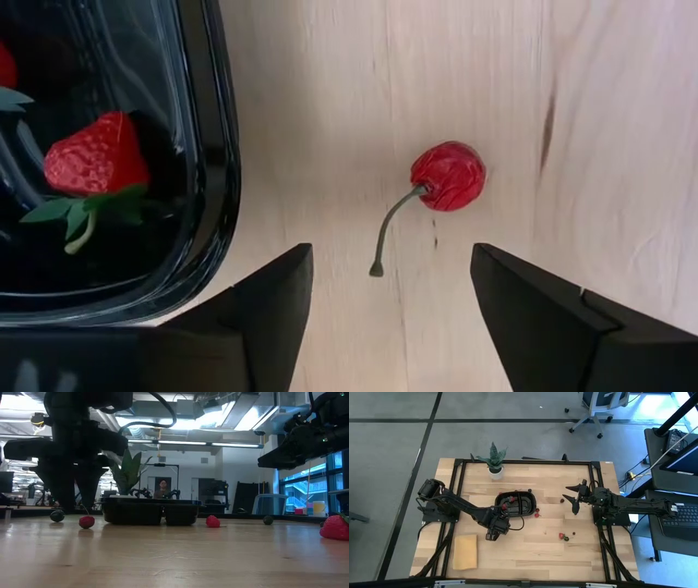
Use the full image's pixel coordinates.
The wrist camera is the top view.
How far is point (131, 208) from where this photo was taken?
130mm

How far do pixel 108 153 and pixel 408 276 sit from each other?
4.60 inches

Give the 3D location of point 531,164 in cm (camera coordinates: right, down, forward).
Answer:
(6.0, -1.2, 11.8)

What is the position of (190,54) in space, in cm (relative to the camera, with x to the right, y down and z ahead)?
(-3.7, -3.3, 8.0)

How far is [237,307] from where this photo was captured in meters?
0.067

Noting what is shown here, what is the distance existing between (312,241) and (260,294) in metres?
0.062

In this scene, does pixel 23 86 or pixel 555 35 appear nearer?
pixel 555 35

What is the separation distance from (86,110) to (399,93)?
12.3 centimetres

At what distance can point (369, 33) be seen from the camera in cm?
11.7

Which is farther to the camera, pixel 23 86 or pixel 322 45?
pixel 23 86

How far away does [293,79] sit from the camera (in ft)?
0.409

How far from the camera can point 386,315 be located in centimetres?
13.9

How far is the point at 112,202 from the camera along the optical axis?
0.124 meters

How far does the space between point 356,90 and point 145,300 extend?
0.092m

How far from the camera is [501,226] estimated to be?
12.4 centimetres

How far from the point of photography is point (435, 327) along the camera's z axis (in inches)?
5.38

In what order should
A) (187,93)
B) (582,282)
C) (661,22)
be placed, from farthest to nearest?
(582,282) → (661,22) → (187,93)

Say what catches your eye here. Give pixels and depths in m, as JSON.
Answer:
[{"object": "red cherry", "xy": [450, 176], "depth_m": 0.112}]
